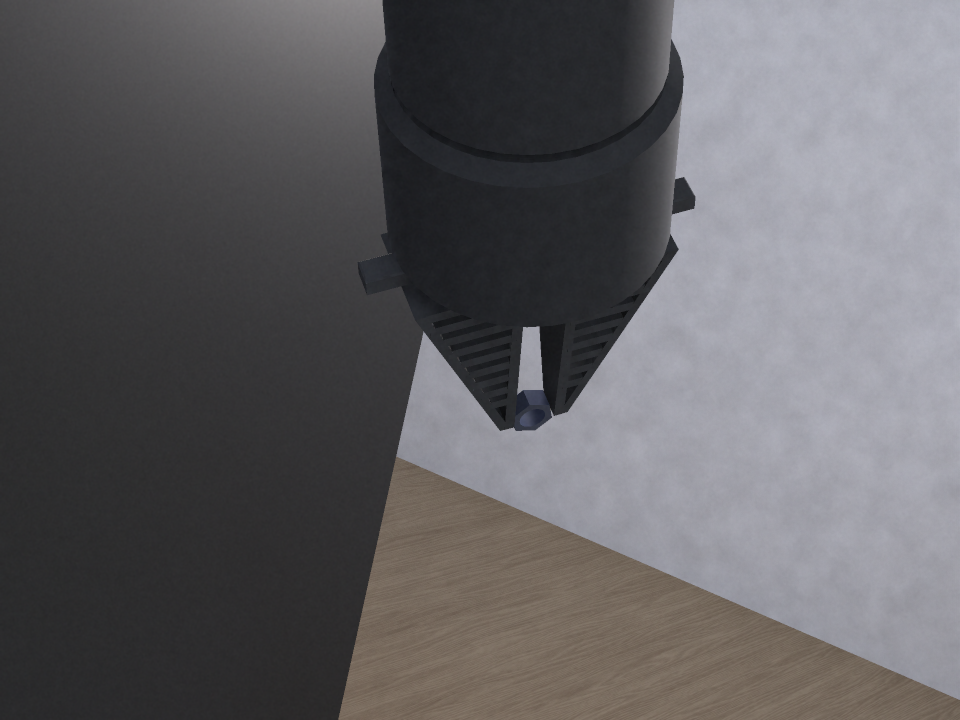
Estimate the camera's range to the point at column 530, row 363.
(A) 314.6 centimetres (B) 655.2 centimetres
(A) 314.6 centimetres
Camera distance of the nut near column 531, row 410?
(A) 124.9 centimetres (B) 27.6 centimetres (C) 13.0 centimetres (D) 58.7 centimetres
(D) 58.7 centimetres
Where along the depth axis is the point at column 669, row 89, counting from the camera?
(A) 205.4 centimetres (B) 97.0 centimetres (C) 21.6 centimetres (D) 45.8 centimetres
(D) 45.8 centimetres
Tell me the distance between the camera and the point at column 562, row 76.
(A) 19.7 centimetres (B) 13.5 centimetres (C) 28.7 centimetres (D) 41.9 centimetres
(D) 41.9 centimetres
